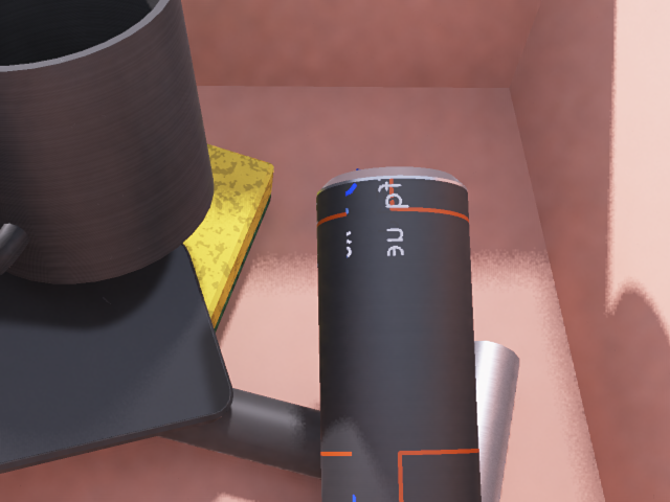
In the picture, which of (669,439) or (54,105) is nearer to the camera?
(54,105)

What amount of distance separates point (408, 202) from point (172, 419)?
115 mm

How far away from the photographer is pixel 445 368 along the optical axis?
1.102ft

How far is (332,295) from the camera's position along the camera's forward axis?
0.347 metres

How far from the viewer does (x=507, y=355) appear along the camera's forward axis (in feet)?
1.364

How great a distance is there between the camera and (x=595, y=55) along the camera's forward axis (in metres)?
0.417

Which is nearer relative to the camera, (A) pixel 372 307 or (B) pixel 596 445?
(A) pixel 372 307

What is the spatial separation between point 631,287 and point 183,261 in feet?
0.551

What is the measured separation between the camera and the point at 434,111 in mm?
514

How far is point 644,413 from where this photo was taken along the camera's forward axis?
0.377 m

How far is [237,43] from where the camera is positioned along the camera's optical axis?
48.4cm

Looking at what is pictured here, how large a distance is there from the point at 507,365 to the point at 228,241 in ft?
0.403

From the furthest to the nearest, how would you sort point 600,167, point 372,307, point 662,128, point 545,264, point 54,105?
point 545,264 → point 600,167 → point 662,128 → point 372,307 → point 54,105

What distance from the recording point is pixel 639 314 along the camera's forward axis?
38.0 centimetres

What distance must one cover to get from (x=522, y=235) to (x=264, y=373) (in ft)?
0.454

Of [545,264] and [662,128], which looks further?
[545,264]

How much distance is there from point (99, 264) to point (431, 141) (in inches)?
8.05

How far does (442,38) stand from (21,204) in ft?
0.771

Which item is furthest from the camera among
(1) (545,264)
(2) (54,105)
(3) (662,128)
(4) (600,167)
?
(1) (545,264)

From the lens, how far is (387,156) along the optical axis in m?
0.496

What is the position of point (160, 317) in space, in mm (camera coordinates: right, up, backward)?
(-64, -24, -386)

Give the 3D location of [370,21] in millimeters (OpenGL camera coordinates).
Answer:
(16, 105, -480)

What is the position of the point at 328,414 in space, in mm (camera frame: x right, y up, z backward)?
(-2, -54, -344)
